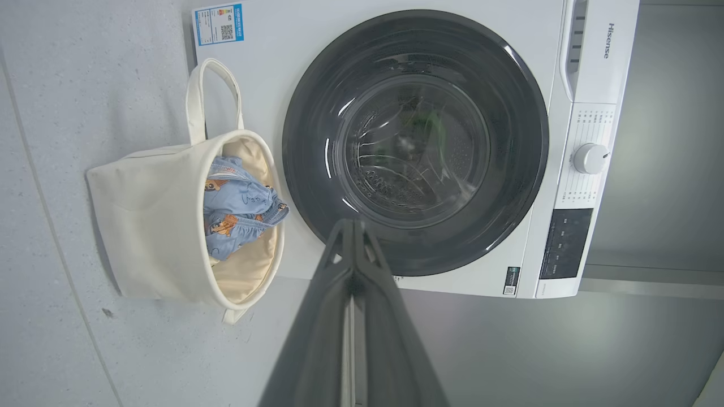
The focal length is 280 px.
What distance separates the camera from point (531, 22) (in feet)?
1.492

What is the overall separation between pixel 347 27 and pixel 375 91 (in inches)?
4.81

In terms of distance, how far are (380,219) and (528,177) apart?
11.31 inches

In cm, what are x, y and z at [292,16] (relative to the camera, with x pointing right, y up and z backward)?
(-12.8, 34.0, -51.7)

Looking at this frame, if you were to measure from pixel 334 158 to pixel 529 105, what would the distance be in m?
0.369

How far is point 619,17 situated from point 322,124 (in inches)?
21.39

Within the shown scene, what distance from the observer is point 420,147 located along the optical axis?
56.4 centimetres

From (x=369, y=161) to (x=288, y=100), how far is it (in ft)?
0.674

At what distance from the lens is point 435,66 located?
1.642ft

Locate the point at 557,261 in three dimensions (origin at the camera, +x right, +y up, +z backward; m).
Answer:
(0.415, -0.135, -0.583)

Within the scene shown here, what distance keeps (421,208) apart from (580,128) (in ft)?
1.062

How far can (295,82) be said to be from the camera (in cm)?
55.2

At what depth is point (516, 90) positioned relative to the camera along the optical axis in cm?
46.7

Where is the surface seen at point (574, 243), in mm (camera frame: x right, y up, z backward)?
(445, -96, -571)

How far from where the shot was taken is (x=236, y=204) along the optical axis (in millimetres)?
466

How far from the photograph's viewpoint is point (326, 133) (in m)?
0.558

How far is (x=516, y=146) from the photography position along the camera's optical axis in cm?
49.2

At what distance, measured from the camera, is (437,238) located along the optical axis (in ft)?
1.843
